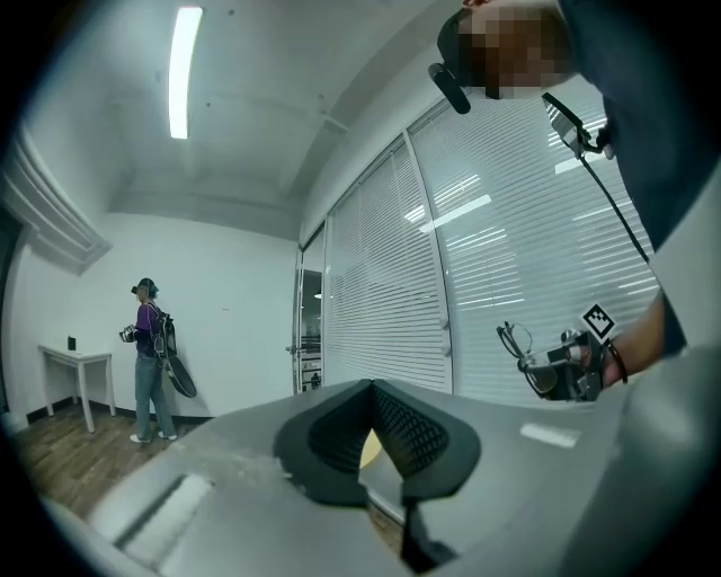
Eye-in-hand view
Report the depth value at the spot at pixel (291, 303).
2.19 metres or so.
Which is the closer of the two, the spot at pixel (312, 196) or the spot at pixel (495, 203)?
It looks like the spot at pixel (495, 203) is nearer.
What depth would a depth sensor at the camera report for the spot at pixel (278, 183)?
2.24 metres, roughly.
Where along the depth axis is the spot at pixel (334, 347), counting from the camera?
It's about 1.28 metres away.
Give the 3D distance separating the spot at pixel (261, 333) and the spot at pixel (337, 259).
Looks like 1.39 metres.
